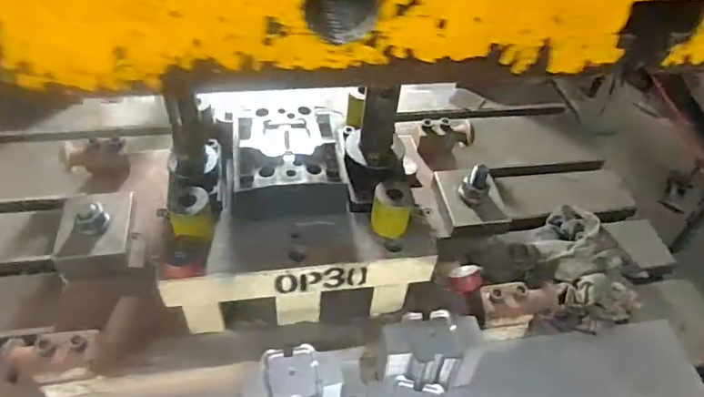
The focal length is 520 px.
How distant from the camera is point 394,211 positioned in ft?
1.859

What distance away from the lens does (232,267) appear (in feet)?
1.778

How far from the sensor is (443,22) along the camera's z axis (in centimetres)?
22.3

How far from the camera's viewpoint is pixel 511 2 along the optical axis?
22.0 centimetres

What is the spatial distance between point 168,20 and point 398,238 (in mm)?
402

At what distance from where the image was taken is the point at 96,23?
0.198m

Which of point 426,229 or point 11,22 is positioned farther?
point 426,229

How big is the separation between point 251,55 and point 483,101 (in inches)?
32.56

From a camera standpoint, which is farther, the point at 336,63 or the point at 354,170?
the point at 354,170

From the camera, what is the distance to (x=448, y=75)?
243 mm

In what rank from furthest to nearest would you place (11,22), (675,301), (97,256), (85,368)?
(675,301)
(97,256)
(85,368)
(11,22)

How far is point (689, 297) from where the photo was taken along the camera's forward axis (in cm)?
72.2

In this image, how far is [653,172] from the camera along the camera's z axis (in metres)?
1.893

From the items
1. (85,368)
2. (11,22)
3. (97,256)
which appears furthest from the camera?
(97,256)

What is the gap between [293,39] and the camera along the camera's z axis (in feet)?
0.715

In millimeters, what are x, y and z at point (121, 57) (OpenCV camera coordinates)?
(-92, -56, 210)

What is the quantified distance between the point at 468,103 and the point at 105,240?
2.195 ft

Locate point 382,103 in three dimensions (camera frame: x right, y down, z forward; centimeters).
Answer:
(3.3, -10.2, 56.3)

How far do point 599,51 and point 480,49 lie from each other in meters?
0.060

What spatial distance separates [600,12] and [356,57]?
110 millimetres

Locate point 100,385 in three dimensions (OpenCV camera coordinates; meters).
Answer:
(-0.269, 0.200, 0.562)

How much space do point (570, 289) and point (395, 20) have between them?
54.4 cm

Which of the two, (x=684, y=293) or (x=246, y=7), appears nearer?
(x=246, y=7)
